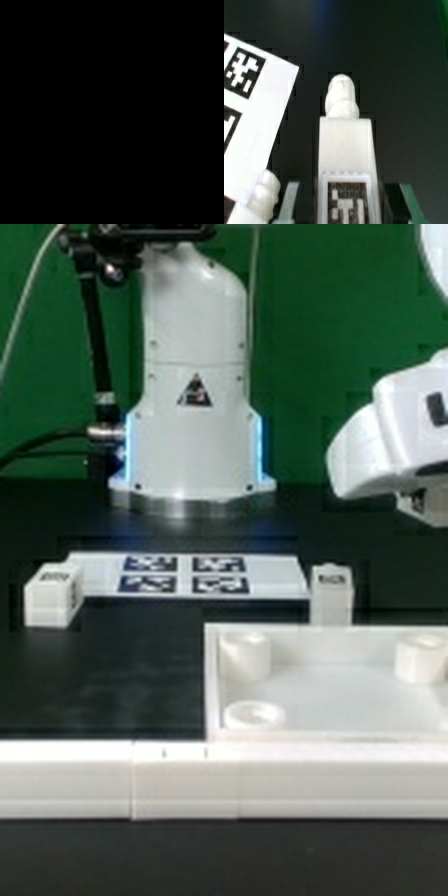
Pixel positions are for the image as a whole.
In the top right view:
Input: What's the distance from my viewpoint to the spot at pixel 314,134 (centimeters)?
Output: Estimated at 20.6cm.
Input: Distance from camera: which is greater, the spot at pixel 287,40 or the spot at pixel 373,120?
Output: The farther one is the spot at pixel 287,40.
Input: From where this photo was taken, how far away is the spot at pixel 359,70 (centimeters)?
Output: That's 25.9cm.
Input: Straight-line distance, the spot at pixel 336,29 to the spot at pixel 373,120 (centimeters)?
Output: They're about 12.4cm apart.
